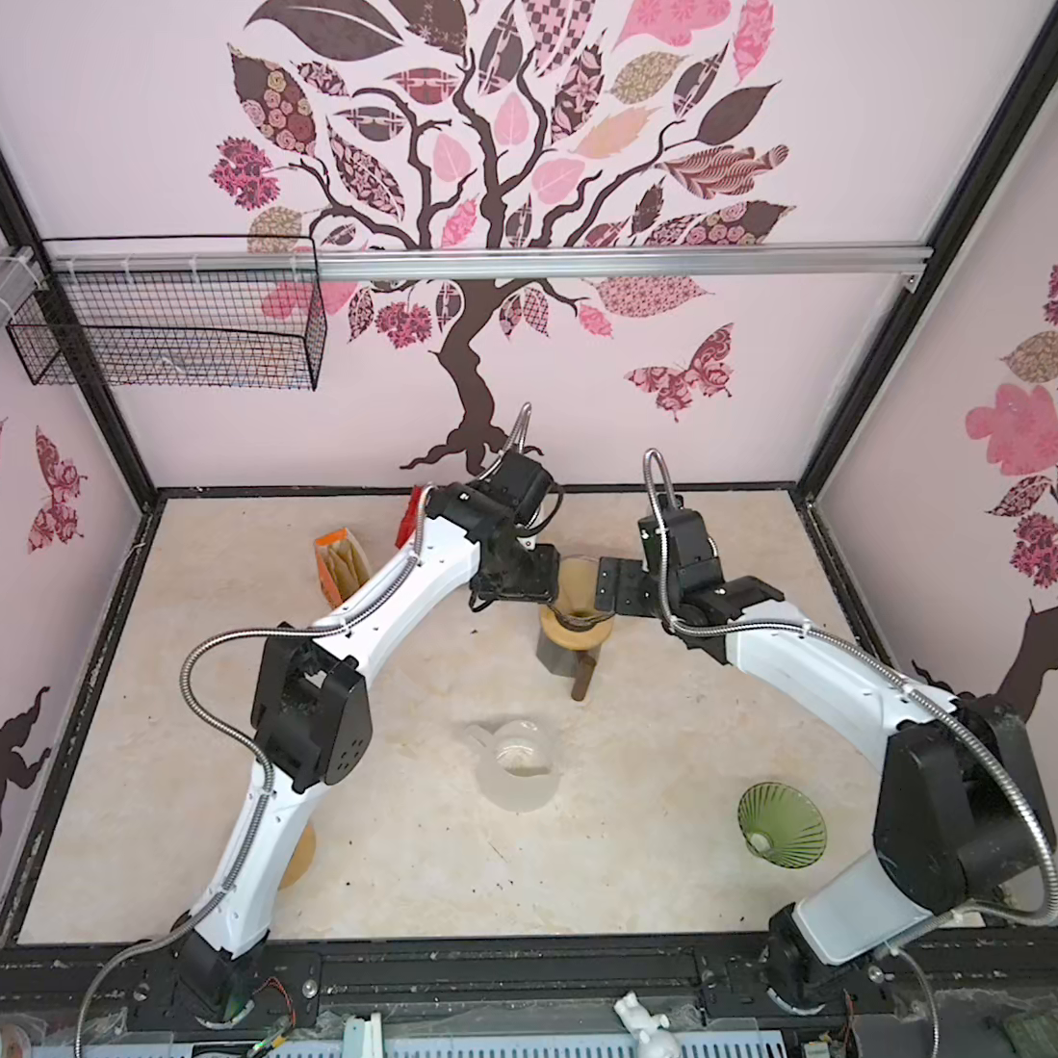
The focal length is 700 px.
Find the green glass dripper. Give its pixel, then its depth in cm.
(780, 824), 84.4 cm
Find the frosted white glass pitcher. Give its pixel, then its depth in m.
(518, 767), 0.916 m
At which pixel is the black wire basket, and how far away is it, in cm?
(252, 302), 95.4 cm
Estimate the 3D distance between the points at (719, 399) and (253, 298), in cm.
75.0
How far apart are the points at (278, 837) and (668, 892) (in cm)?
48.2
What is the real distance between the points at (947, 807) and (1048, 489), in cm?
54.6
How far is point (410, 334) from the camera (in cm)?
105.3
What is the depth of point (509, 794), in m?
0.889
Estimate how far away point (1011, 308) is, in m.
0.794
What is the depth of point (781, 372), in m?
1.138
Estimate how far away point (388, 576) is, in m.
0.621
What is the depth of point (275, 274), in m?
0.928
